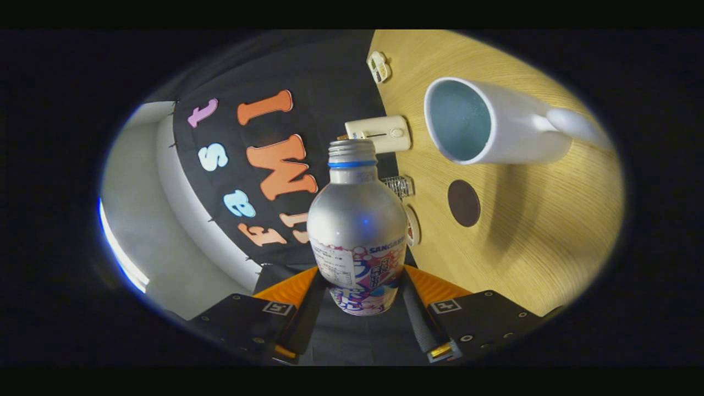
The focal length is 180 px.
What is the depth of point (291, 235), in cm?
118.2
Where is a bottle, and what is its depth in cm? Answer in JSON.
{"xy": [358, 220], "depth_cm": 9.4}
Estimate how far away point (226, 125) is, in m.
0.617
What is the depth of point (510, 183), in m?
0.143
